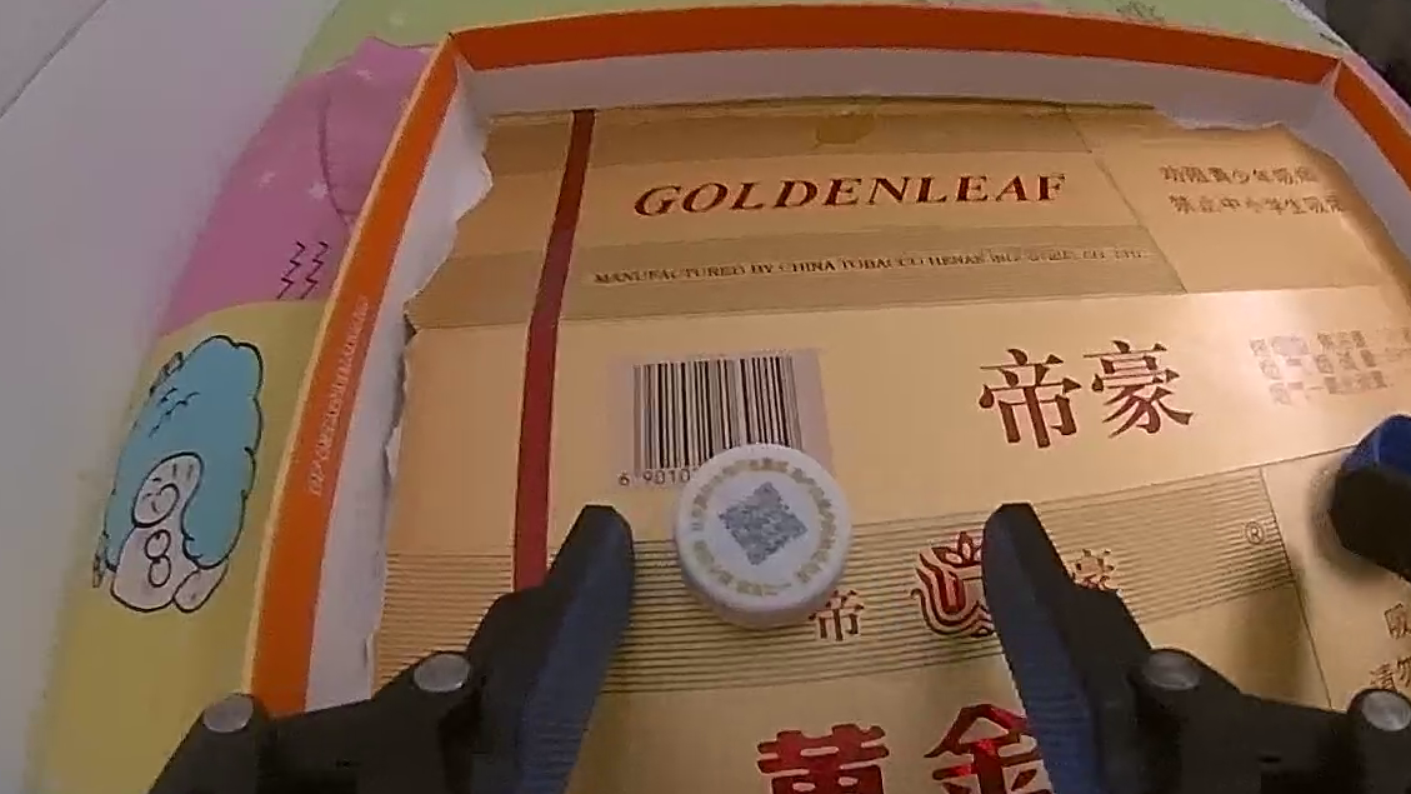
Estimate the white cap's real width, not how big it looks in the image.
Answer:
2.9cm
